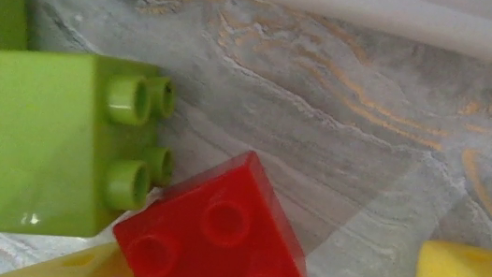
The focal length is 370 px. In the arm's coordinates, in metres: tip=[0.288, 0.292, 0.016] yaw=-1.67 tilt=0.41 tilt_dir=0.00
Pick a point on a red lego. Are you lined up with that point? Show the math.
Red lego: at (213, 255)
Going straight down, the gripper lands at: (278, 257)
Gap right in the image ≈ -0.012 m
Gap up in the image ≈ 0.009 m
Image right, in the arm's axes = (cos(yaw), sin(yaw)) = (cos(-1.67), sin(-1.67)) = (-0.099, -0.995)
Image up, in the arm's axes = (-sin(yaw), cos(yaw)) = (0.995, -0.099)
Move = gap right × image right + gap up × image up = -0.012 × (-0.099, -0.995) + 0.009 × (0.995, -0.099) = (0.010, 0.011) m
Target = tip + move = (0.288, 0.292) + (0.010, 0.011) = (0.298, 0.303) m
Length of the move = √(0.010² + 0.011²) = 0.015 m
Lined up (within 0.02 m)? 0.015 < 0.02, so yes
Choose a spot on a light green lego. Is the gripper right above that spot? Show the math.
Light green lego: at (53, 139)
Going straight down, the gripper lands at: (278, 257)
Gap right in the image ≈ -0.036 m
Gap up in the image ≈ 0.034 m
Image right, in the arm's axes = (cos(yaw), sin(yaw)) = (cos(-1.67), sin(-1.67)) = (-0.099, -0.995)
Image up, in the arm's axes = (-sin(yaw), cos(yaw)) = (0.995, -0.099)
Move = gap right × image right + gap up × image up = -0.036 × (-0.099, -0.995) + 0.034 × (0.995, -0.099) = (0.037, 0.032) m
Target = tip + move = (0.288, 0.292) + (0.037, 0.032) = (0.325, 0.324) m
Length of the move = √(0.037² + 0.032²) = 0.049 m
Lined up (within 0.02 m)? 0.049 ≥ 0.02, so no
